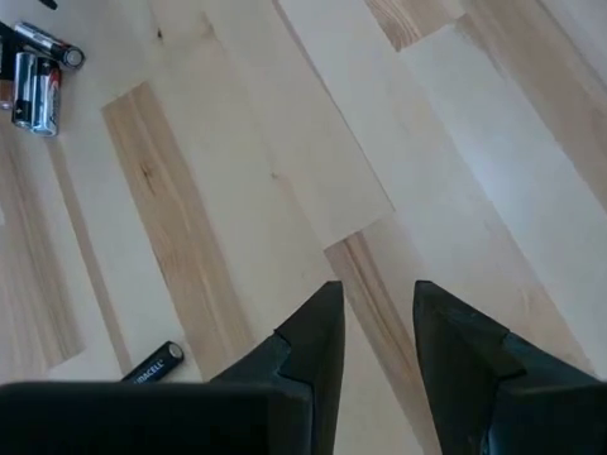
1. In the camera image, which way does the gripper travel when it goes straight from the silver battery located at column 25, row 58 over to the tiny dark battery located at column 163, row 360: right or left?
Right.
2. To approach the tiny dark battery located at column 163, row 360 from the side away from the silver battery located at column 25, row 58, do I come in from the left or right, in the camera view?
Right.
